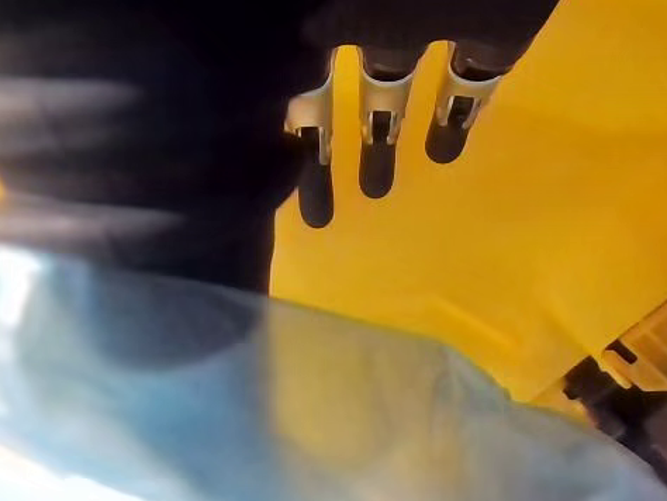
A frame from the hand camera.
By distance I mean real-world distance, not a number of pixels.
Please give distance of the spot at pixel (x=431, y=404) from the spot at pixel (x=663, y=224). Answer in a sentence.

Between the spot at pixel (x=431, y=404) and the spot at pixel (x=663, y=224), the distance is 14.4 centimeters.

I'd like to know the distance between the spot at pixel (x=110, y=472) and the spot at pixel (x=293, y=438). Answer in a sentence.

Taking depth into account, the spot at pixel (x=110, y=472) and the spot at pixel (x=293, y=438) are 9.1 centimeters apart.

Tell me how far into the scene the spot at pixel (x=79, y=459) sits, measured from the camera. Answer in a sentence.

The distance between the lens and the spot at pixel (x=79, y=459) is 6.9 centimeters.

Quick one: depth of the spot at pixel (x=110, y=472)? Answer in a sentence.

In camera coordinates, the spot at pixel (x=110, y=472) has a depth of 7.4 centimeters.

How far from the spot at pixel (x=17, y=6) is the spot at pixel (x=79, y=459)? Answer in a sentence.

distance from the spot at pixel (x=79, y=459) to the spot at pixel (x=17, y=6) is roughly 6.7 centimeters

From the camera's viewpoint, is the spot at pixel (x=663, y=224) closer in than the spot at pixel (x=23, y=92)? Answer yes or no.

No

